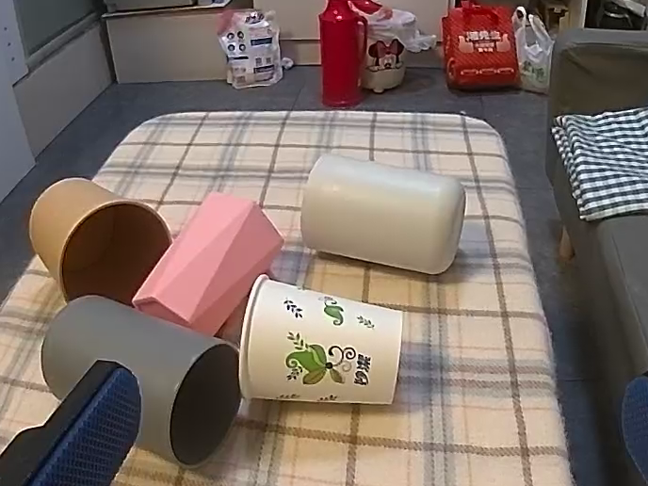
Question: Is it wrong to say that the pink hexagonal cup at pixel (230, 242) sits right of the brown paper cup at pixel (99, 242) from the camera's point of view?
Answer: no

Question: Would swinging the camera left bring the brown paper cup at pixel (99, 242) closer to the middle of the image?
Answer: yes

